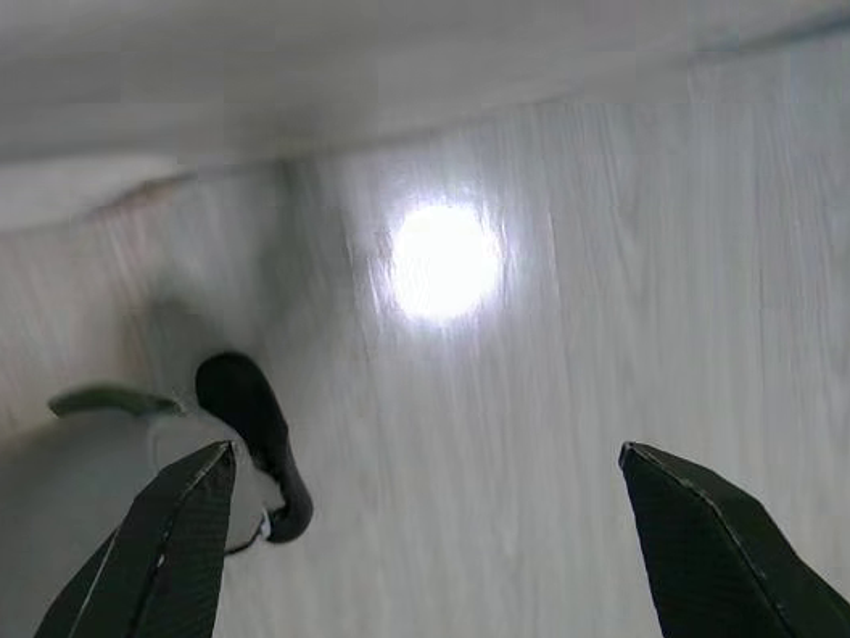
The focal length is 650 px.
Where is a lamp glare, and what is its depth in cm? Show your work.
Location: (443, 258)
Edge pixels: (436, 322), (454, 201)
Size in pixels = sqrt((454 - 436)**2 + (322 - 201)**2) = 122 px
Physical size ~ 10.9 cm
Distance = focal length * physical size / size in pixels = 650 * 10.9 / 122 = 58.1 cm
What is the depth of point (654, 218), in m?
0.589
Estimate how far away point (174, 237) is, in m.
0.570
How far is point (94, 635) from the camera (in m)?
0.070
